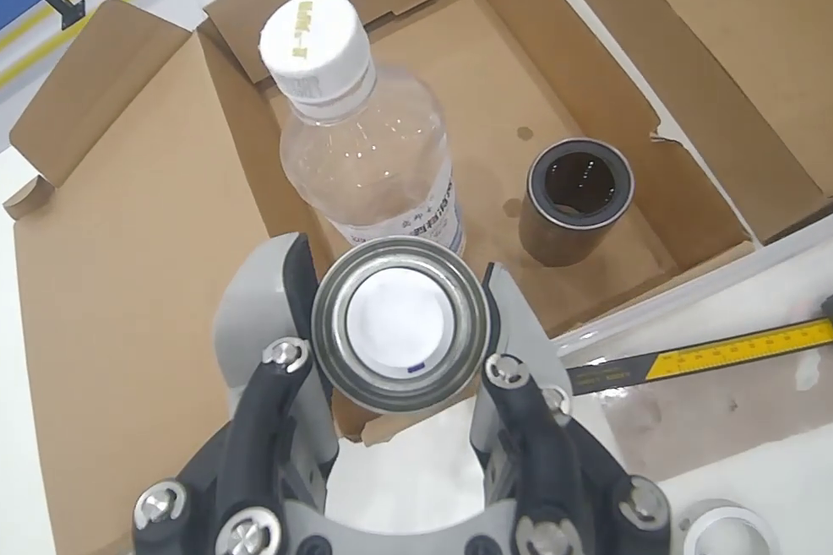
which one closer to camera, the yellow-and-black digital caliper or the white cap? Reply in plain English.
It looks like the white cap is nearer.
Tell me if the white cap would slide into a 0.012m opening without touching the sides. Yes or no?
No
